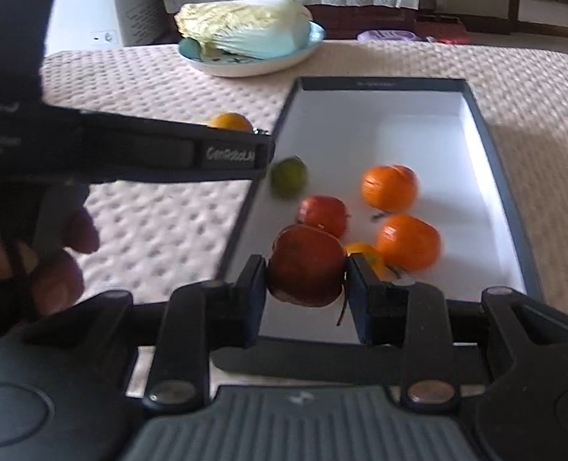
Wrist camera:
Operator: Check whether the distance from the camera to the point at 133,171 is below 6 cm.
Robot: No
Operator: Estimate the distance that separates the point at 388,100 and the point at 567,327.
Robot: 38.7 cm
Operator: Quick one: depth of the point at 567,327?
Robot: 7.1 cm
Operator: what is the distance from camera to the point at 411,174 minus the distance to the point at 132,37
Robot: -156.7 cm
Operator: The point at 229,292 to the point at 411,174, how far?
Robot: 23.6 cm
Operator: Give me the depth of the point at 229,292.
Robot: 10.0 cm
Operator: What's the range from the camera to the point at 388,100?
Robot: 42.3 cm
